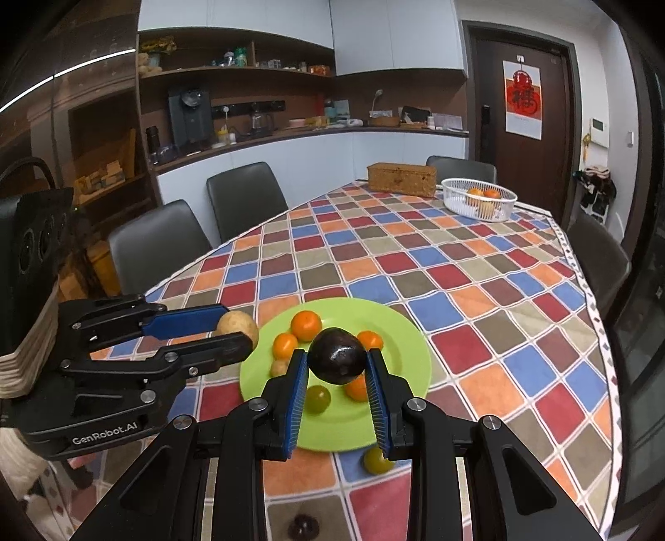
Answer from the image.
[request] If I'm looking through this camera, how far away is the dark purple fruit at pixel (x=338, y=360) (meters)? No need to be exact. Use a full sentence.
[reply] The distance between the lens and the dark purple fruit at pixel (x=338, y=360) is 0.12 m.
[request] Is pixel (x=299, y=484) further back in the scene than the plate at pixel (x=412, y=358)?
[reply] No
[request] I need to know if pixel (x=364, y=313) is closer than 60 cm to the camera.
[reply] Yes
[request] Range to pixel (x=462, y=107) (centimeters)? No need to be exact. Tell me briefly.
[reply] The distance between the lens and pixel (x=462, y=107) is 146 cm.
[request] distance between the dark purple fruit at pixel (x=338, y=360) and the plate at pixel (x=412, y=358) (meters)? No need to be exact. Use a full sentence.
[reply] A straight line from the dark purple fruit at pixel (x=338, y=360) to the plate at pixel (x=412, y=358) would be 0.19 m long.
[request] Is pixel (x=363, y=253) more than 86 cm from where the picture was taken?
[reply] No
